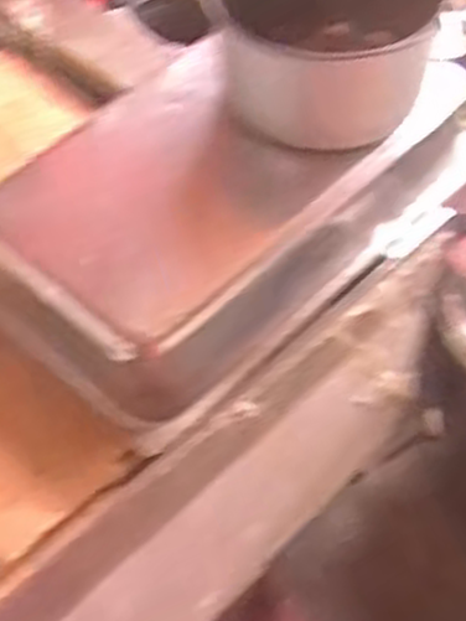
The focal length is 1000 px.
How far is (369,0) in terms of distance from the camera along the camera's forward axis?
96.6 cm

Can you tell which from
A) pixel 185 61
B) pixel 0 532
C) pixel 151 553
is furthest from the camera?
pixel 185 61

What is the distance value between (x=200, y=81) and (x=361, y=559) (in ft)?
2.856

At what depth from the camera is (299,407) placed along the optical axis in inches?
38.35

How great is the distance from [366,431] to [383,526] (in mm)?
484

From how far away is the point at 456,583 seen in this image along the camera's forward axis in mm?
1493

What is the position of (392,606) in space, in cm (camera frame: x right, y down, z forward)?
(23.9, 44.2, 151.3)

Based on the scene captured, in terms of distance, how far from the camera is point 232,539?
1.006 metres

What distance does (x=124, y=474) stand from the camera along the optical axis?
85.4 centimetres

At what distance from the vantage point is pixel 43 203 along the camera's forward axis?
0.911 metres

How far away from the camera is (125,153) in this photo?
3.092ft

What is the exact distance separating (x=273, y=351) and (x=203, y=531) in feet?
0.622

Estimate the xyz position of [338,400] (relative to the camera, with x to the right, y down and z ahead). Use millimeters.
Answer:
(110, 94, 1043)

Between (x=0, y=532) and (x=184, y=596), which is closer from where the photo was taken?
(x=0, y=532)

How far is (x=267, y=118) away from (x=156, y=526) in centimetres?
38.2

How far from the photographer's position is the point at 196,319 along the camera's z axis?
0.838m

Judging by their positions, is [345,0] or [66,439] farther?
[345,0]

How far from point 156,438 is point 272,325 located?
147 millimetres

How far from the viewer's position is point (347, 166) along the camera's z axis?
91.4 centimetres

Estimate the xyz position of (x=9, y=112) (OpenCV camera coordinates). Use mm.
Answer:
(-260, -231, 1152)

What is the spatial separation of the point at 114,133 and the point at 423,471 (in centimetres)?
85.9

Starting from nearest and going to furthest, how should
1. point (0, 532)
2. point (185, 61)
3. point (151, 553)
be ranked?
point (0, 532)
point (151, 553)
point (185, 61)
